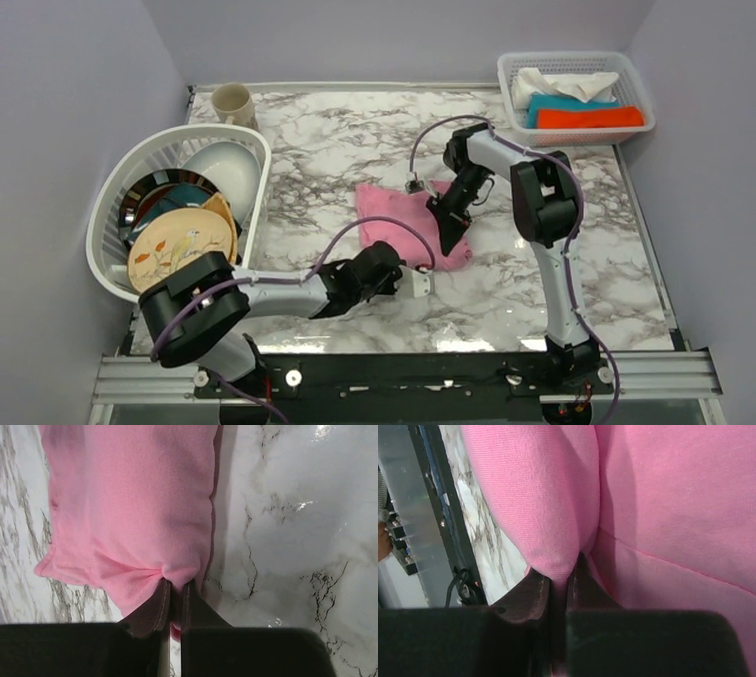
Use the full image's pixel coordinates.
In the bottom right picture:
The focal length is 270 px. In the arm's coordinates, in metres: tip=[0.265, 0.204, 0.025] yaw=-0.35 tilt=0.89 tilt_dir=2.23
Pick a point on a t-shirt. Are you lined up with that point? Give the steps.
T-shirt: pixel (684, 459)
Where the gripper would land if lowered vertically: (580, 550)
Gap right in the image ≈ 0.052 m
Gap up in the image ≈ 0.061 m
Image right, in the arm's axes = (cos(yaw), sin(yaw)) = (cos(-0.35), sin(-0.35)) = (0.939, -0.343)
Image up, in the arm's axes = (-sin(yaw), cos(yaw)) = (0.343, 0.939)
Move = gap right × image right + gap up × image up = 0.052 × (0.939, -0.343) + 0.061 × (0.343, 0.939) = (0.070, 0.039) m
New position = tip + move = (0.265, 0.204) + (0.070, 0.039) = (0.335, 0.243) m
Distance to move = √(0.070² + 0.039²) = 0.080 m
Lined up (within 0.02 m)? 0.080 ≥ 0.02, so no
